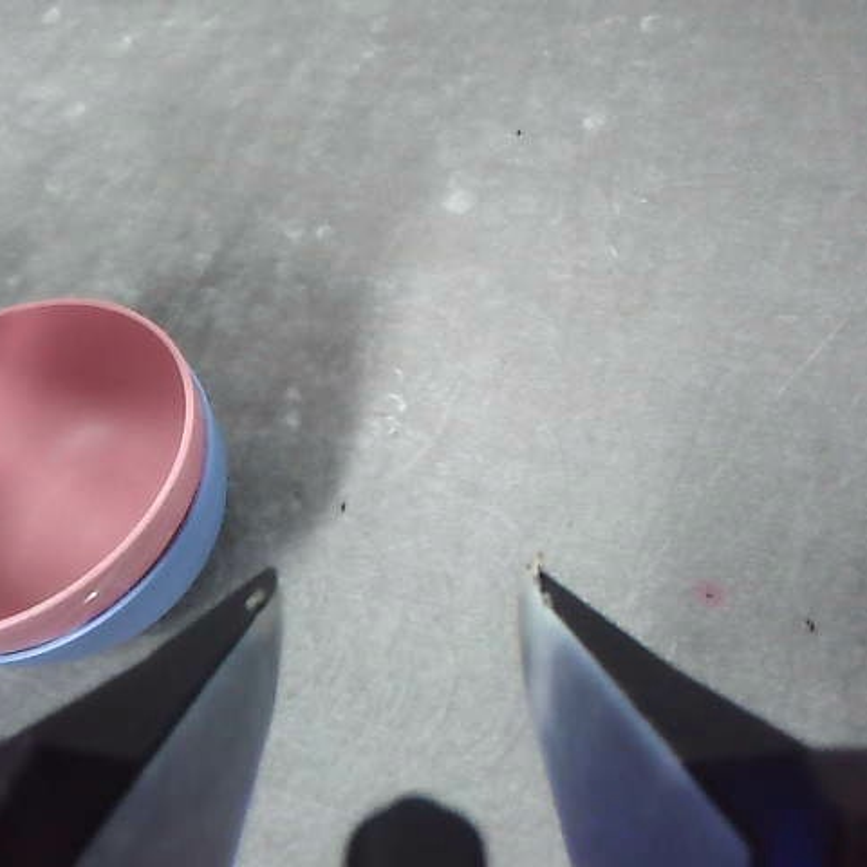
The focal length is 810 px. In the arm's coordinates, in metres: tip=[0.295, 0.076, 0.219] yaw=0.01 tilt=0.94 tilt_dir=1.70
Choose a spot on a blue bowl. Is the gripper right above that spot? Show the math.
Blue bowl: at (158, 591)
Where the gripper would land: (479, 788)
Gap right in the image ≈ -0.107 m
Gap up in the image ≈ 0.055 m
Image right, in the arm's axes = (cos(yaw), sin(yaw)) = (cos(0.01), sin(0.01)) = (1.000, 0.010)
Image up, in the arm's axes = (-sin(yaw), cos(yaw)) = (-0.010, 1.000)
Move = gap right × image right + gap up × image up = -0.107 × (1.000, 0.010) + 0.055 × (-0.010, 1.000) = (-0.108, 0.054) m
Goal = tip + move = (0.295, 0.076) + (-0.108, 0.054) = (0.187, 0.130) m
Length of the move = √((-0.108)² + 0.054²) = 0.121 m
Lined up (within 0.02 m)? 0.121 ≥ 0.02, so no
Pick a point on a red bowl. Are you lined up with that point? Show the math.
Red bowl: at (17, 479)
Where the gripper would land: (479, 788)
Gap right in the image ≈ -0.206 m
Gap up in the image ≈ 0.129 m
Image right, in the arm's axes = (cos(yaw), sin(yaw)) = (cos(0.01), sin(0.01)) = (1.000, 0.010)
Image up, in the arm's axes = (-sin(yaw), cos(yaw)) = (-0.010, 1.000)
Move = gap right × image right + gap up × image up = -0.206 × (1.000, 0.010) + 0.129 × (-0.010, 1.000) = (-0.207, 0.127) m
Goal = tip + move = (0.295, 0.076) + (-0.207, 0.127) = (0.088, 0.203) m
Length of the move = √((-0.207)² + 0.127²) = 0.243 m
Lined up (within 0.02 m)? 0.243 ≥ 0.02, so no
